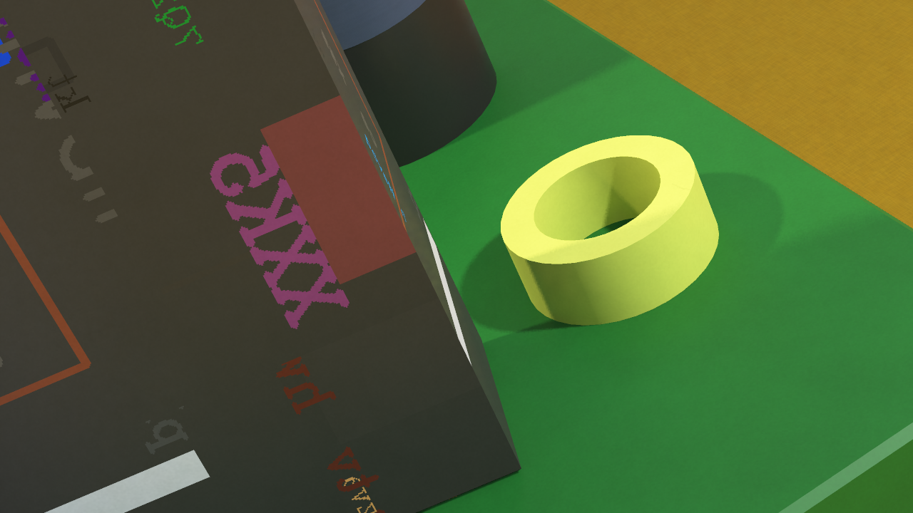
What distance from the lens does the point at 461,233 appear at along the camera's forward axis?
561 mm

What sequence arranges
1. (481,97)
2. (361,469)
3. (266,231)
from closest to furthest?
(266,231), (361,469), (481,97)

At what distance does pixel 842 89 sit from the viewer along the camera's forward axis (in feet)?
6.235

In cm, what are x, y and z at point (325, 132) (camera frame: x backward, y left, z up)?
(-42.4, 2.6, 2.4)

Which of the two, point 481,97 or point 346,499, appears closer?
point 346,499

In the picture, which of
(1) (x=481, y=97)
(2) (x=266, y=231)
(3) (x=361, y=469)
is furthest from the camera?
(1) (x=481, y=97)

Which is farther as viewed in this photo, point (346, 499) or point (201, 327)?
point (346, 499)

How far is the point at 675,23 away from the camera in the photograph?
210.0cm

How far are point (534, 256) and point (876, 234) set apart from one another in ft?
0.259

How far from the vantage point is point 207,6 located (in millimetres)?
406

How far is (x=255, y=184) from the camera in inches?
16.82

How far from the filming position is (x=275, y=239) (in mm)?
434

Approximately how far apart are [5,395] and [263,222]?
0.066m

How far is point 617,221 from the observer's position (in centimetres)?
53.8

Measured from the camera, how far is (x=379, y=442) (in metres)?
0.465

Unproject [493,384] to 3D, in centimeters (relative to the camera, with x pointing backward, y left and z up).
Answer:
(-49.6, -0.8, -2.9)

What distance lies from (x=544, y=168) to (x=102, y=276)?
14.0 cm

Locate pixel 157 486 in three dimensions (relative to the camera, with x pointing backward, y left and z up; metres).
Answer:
(-0.462, 0.064, -0.049)

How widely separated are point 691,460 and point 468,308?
0.094 meters

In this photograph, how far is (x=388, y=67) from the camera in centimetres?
58.2

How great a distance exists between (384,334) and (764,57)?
1581mm

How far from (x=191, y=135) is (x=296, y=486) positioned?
0.294 ft
